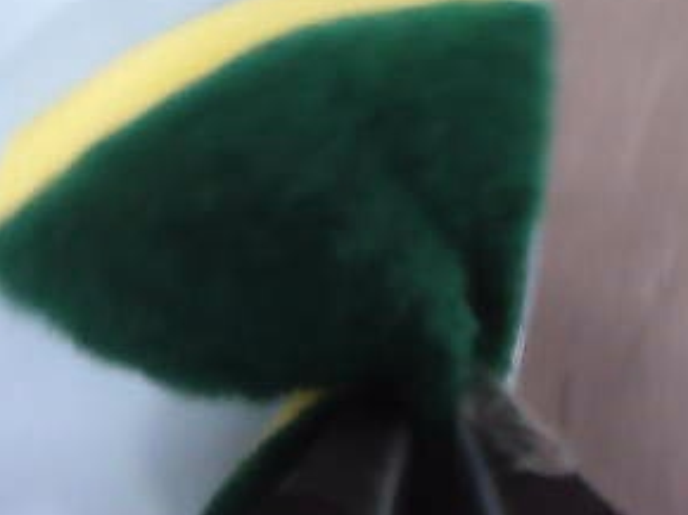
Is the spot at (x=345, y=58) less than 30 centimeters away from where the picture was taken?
yes
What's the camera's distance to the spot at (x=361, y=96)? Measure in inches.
5.0
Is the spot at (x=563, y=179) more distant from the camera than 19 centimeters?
yes
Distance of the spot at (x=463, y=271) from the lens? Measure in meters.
0.127
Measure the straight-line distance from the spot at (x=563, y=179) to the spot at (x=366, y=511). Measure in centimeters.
23.9
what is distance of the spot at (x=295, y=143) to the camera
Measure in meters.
0.128
